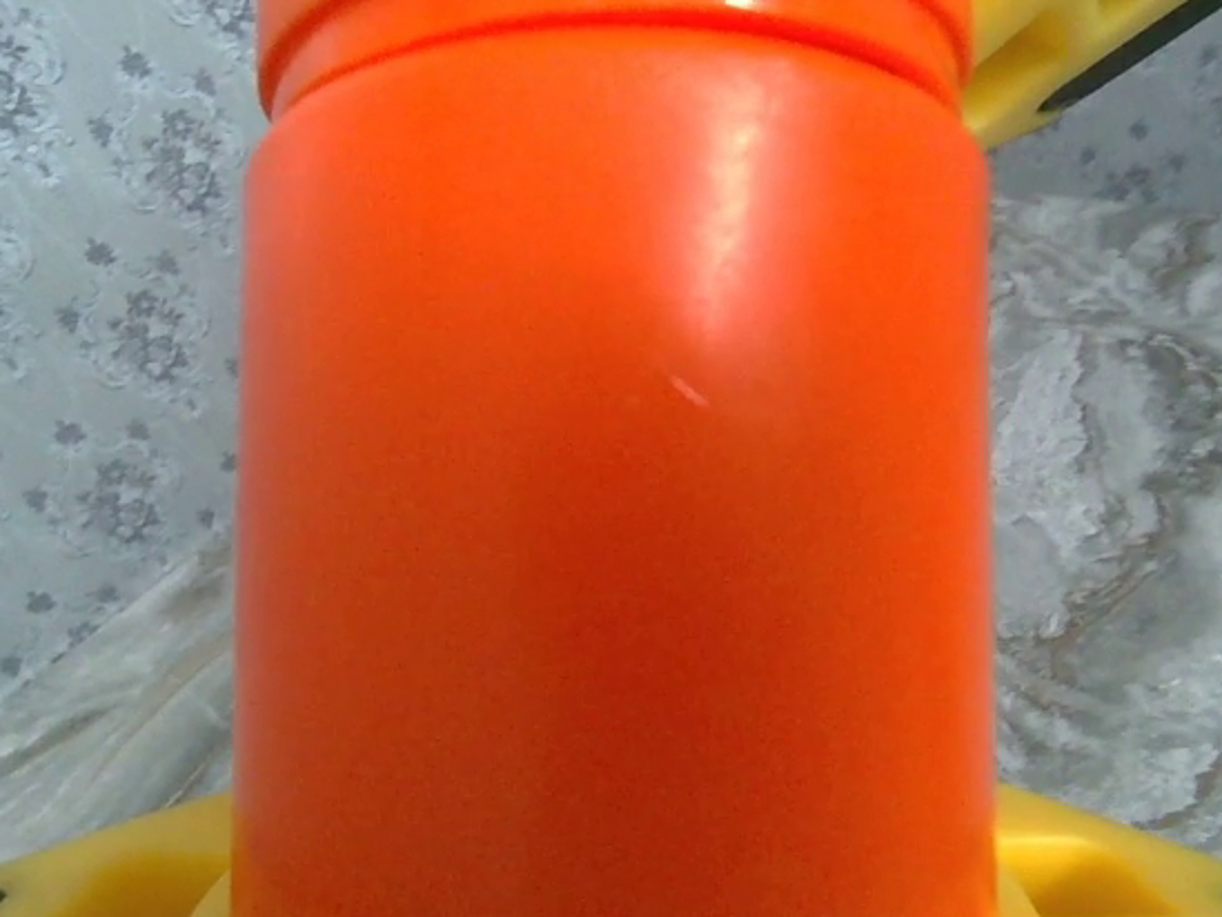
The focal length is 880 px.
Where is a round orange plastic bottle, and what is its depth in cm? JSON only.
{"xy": [611, 566], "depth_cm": 4.7}
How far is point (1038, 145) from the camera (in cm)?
59.8
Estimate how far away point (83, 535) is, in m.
0.435
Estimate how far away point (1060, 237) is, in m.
0.506
